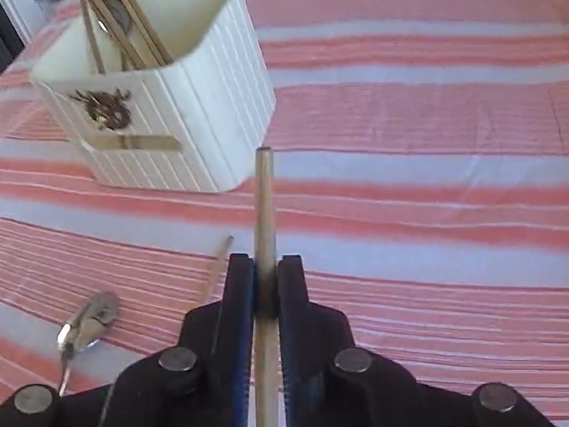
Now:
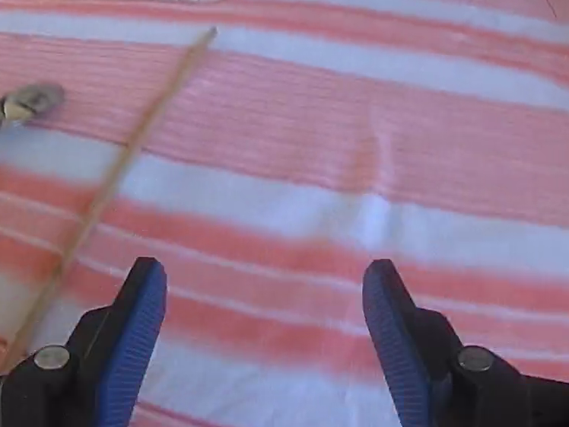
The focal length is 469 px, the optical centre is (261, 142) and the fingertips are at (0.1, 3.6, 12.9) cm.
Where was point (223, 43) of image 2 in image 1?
[240, 247]
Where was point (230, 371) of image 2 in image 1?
out of view
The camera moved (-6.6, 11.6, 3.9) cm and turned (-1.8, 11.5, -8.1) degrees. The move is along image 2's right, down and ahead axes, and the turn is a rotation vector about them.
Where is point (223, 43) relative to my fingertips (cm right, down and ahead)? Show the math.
Match in image 1: (240, 247)
Lens distortion: small
With the camera's turn undone = (240, 247) rotated by (1.8, -11.5, 8.1) degrees = (130, 224)
Disparity in y = 224 - 43 = 181 px
Pixels from centre = 224 - 142 = 82 px
Depth = (focal length * move down - pixels from centre * move ahead) / disparity = (469 * 11.6 - 82 * 3.9) / 181 = (5440.4 - 319.8) / 181 = 5120.6 / 181 = 28.3 cm
Right of the camera ~ -2.4 cm
Down from the camera ~ -6.1 cm
Offset = (right, down, depth) - fingertips = (-2.4, -6.1, 28.3) - (0.1, 3.6, 12.9) = (-2.5, -9.7, 15.4) cm
Between the fingers? no
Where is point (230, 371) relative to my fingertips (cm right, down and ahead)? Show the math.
Match in image 1: out of view, so can't triangulate
Estimated depth ~ 14.4 cm
Right of the camera ~ -1.0 cm
Down from the camera ~ 7.7 cm
Offset = (right, down, depth) - fingertips = (-1.0, 7.7, 14.4) - (0.1, 3.6, 12.9) = (-1.1, 4.1, 1.5) cm
Between the fingers? no
